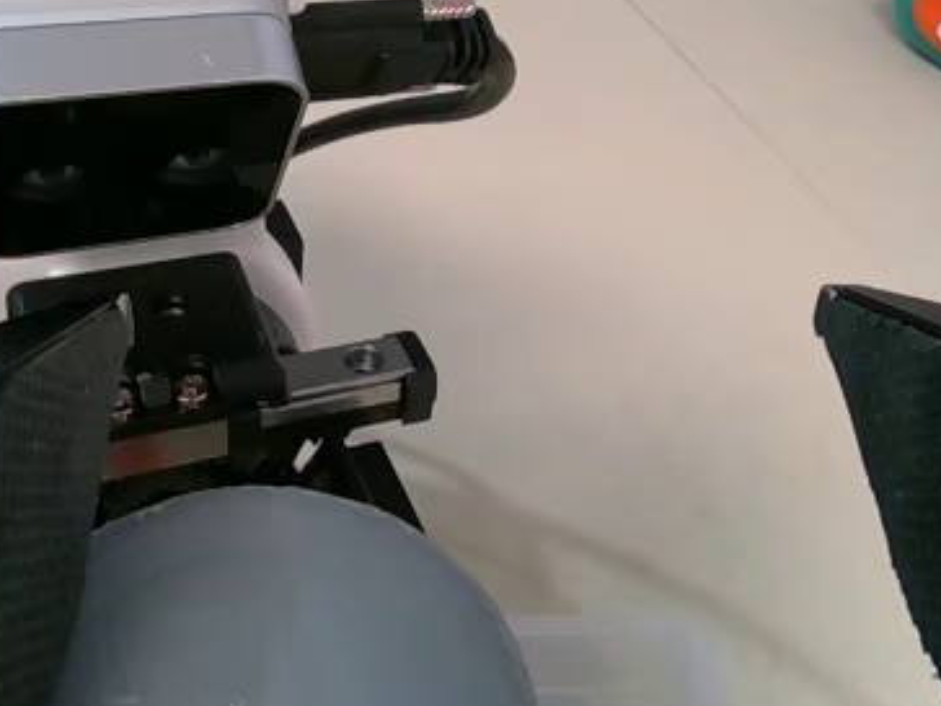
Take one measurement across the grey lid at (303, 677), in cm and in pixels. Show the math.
Actual size ≈ 4.0 cm
Endpoints: (63, 677), (528, 677)
Apparent size = 528 − 63 = 465 px
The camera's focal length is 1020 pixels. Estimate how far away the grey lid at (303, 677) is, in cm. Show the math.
Distance from the camera = focal length × actual size ÷ apparent size = 1020 × 4.0 ÷ 465 = 8.8 cm
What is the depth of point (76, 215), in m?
0.131
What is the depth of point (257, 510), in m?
0.097
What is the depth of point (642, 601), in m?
0.288
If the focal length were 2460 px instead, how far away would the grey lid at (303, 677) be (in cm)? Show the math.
Distance from the camera = focal length × actual size ÷ apparent size = 2460 × 4.0 ÷ 465 = 21.2 cm
